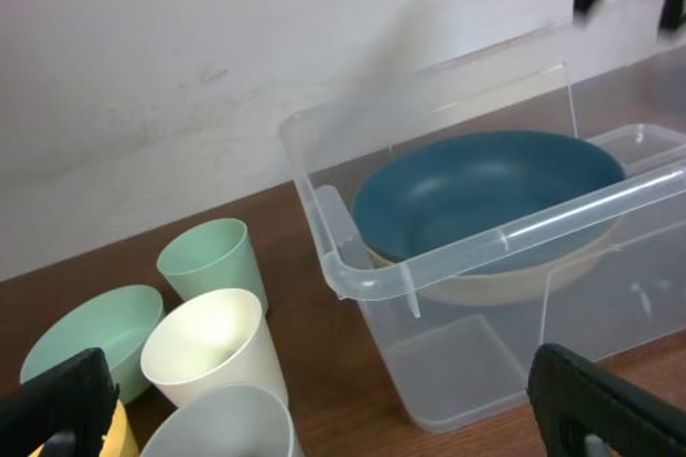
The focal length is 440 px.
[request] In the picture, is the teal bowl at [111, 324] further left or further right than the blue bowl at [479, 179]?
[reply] Left
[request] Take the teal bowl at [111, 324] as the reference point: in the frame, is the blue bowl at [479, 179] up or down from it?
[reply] Up
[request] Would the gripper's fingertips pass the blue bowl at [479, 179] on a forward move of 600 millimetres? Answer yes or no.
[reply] Yes
